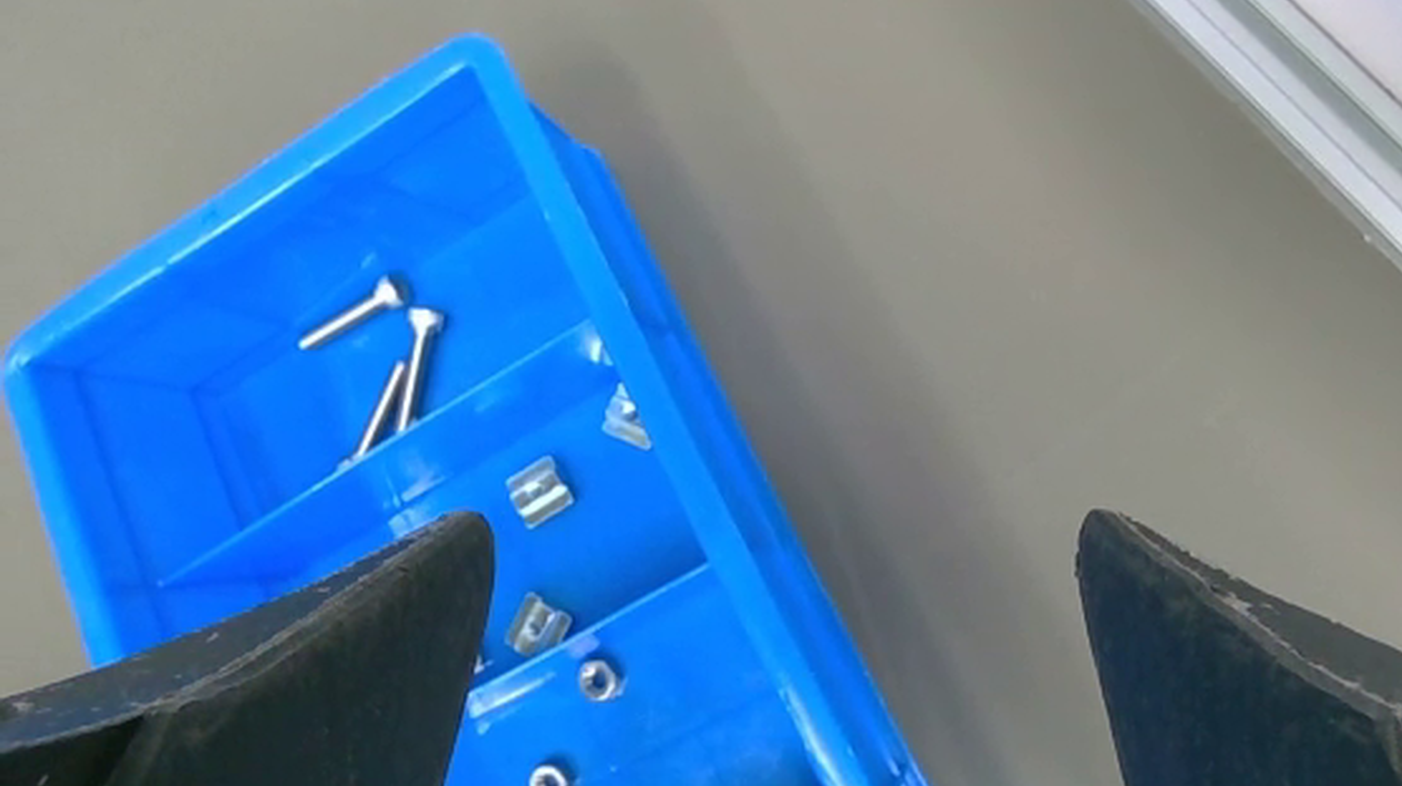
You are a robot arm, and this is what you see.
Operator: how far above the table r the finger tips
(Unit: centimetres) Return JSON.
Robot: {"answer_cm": 18.5}
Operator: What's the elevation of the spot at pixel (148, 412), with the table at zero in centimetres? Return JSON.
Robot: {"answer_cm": 4.3}
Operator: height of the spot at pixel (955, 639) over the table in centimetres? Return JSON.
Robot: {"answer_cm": 0.0}
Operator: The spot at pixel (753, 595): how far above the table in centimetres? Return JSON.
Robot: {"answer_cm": 8.4}
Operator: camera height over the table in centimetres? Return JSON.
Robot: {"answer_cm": 33.1}
